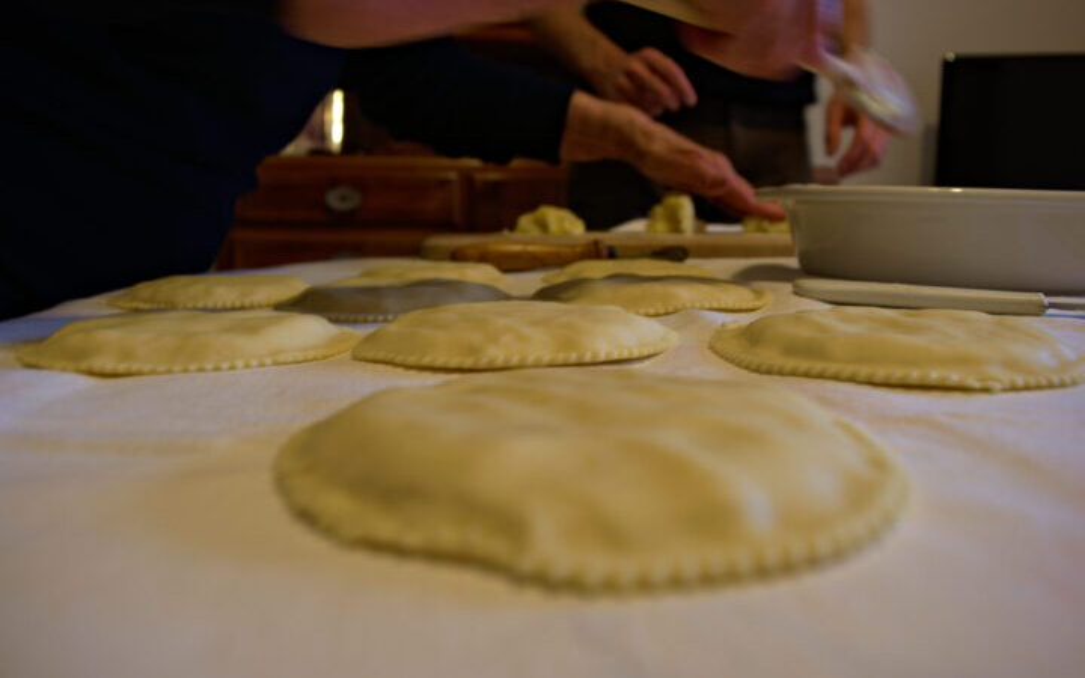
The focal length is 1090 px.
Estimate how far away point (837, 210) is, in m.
0.718
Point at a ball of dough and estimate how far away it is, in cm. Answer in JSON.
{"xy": [549, 222], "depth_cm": 100.4}
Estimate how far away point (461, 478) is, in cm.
41.4
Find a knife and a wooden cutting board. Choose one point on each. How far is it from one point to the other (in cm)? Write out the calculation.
Knife: at (549, 252), depth ≈ 87.1 cm
Wooden cutting board: at (630, 243), depth ≈ 87.8 cm
Gap in the image plane ≈ 6.6 cm
Depth gap = 87.8 - 87.1 = 0.7 cm
Straight-line distance = sqrt(gap in the image plane^2 + depth gap^2) = sqrt(6.6^2 + 0.7^2) = 6.6 cm
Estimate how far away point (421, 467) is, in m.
0.420
